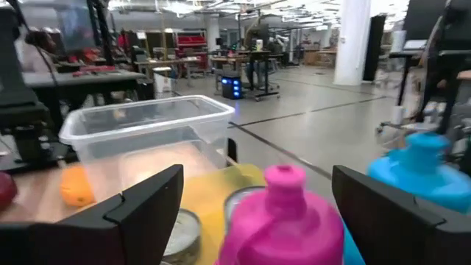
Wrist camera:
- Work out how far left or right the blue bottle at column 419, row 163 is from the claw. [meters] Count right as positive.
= 0.09
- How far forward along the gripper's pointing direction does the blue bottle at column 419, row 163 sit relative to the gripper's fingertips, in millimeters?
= 15
